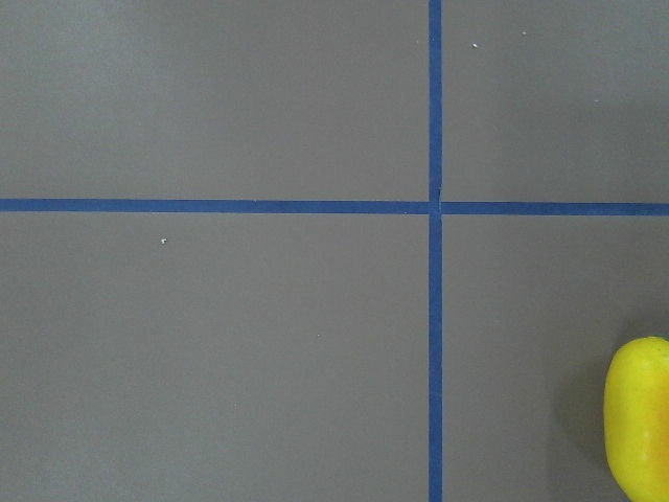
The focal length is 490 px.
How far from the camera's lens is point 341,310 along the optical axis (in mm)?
372

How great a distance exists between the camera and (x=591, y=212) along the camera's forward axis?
37.1cm

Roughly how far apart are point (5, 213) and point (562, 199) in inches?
17.12

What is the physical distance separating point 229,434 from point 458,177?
26.4 centimetres

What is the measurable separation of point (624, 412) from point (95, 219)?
0.406 m

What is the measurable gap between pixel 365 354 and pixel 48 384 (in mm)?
246

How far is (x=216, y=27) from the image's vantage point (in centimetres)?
38.3

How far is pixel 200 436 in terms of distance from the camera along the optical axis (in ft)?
1.215

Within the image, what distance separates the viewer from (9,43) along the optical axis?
38.7 centimetres

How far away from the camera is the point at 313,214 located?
376 mm

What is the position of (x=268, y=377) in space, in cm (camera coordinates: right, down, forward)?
(-5.1, 9.5, 37.1)

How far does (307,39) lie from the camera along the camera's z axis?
1.251ft

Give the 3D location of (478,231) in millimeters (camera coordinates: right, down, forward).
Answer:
(110, -16, 373)

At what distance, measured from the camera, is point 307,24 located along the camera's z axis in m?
0.382

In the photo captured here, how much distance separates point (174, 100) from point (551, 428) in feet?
1.261

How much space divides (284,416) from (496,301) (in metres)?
0.183

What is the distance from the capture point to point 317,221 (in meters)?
0.375

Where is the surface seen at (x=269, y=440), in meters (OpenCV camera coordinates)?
(-0.050, 0.143, 0.369)
